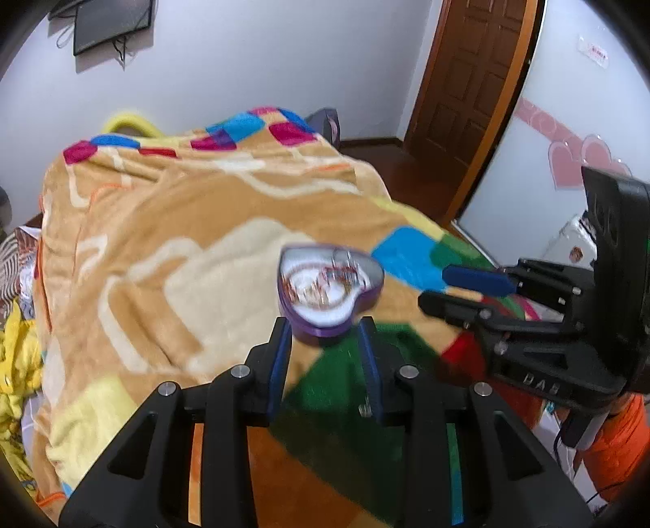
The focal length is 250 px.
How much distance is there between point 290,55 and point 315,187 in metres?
1.236

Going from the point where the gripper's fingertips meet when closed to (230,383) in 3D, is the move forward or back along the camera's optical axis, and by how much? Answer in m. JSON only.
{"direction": "back", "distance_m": 0.060}

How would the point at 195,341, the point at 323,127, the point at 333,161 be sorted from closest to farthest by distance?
the point at 195,341
the point at 333,161
the point at 323,127

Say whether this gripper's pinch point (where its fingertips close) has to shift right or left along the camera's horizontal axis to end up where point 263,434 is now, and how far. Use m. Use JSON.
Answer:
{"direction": "left", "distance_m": 0.043}

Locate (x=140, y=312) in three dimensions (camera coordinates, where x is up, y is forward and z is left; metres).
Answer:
(-0.048, 0.187, 0.176)

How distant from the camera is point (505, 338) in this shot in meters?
0.097

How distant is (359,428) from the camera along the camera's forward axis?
15.5cm

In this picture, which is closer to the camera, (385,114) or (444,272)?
(444,272)

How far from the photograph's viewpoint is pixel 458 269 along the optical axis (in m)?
0.166

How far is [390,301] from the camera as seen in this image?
0.796 feet

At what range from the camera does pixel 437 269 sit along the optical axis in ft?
0.911

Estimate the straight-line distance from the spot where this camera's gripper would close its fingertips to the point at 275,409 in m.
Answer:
0.063

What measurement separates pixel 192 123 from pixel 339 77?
3.103 ft

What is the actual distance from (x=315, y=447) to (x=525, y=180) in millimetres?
1188

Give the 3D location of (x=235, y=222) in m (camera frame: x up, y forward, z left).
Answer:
(0.045, 0.274, 0.104)

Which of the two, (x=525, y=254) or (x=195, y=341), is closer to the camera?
(x=195, y=341)

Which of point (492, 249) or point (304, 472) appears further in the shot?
point (492, 249)

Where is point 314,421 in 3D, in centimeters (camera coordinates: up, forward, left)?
(-11.6, 15.6, 0.8)

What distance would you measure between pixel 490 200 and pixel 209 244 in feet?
3.951

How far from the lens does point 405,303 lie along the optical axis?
242 millimetres

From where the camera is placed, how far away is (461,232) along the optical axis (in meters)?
1.178

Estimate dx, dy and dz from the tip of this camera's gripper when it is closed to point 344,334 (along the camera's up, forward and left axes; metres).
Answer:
(-0.027, 0.074, -0.016)

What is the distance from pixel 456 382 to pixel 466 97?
1.910 m

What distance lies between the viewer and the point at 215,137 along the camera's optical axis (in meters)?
0.581

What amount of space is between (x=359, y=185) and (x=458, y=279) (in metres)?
0.393

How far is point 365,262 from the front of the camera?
24.0 cm

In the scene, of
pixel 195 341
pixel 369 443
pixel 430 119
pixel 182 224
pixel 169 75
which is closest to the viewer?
pixel 369 443
